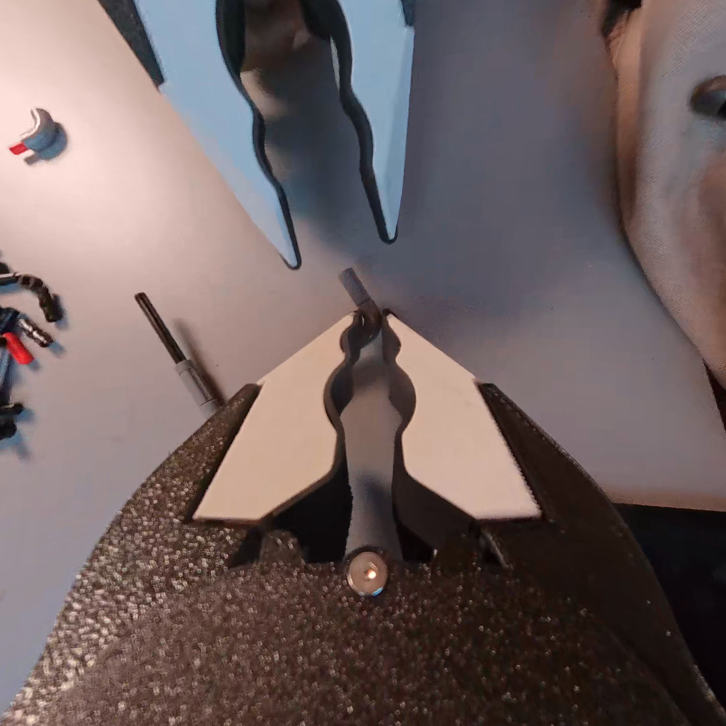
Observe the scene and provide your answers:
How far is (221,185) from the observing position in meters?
0.17

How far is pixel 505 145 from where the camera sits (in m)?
0.17

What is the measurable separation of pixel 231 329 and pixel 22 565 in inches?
4.96

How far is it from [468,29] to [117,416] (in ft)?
0.87

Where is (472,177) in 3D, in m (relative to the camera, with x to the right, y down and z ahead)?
(0.056, -0.094, 0.171)

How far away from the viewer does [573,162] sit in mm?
171

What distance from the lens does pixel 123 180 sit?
174 millimetres

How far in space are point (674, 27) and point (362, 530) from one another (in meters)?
0.24

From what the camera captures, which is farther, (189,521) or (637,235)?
(637,235)

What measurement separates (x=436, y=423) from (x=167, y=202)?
0.562ft

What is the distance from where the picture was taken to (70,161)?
17.5 centimetres

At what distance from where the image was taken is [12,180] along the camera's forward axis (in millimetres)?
174

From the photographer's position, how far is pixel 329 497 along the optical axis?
71 mm

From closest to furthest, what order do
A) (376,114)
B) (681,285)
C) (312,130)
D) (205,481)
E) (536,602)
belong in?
(536,602) → (205,481) → (376,114) → (681,285) → (312,130)

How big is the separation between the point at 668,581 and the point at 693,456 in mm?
57

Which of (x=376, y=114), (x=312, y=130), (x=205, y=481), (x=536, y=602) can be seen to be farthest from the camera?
(x=312, y=130)

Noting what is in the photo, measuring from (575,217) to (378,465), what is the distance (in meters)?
0.15

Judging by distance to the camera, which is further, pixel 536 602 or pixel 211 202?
pixel 211 202

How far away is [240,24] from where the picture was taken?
0.12 m

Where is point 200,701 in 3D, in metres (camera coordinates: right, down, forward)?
(-0.019, 0.039, 0.042)

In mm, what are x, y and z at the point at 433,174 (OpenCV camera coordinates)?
(36, -96, 171)

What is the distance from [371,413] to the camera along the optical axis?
15.6cm

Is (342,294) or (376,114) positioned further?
(342,294)
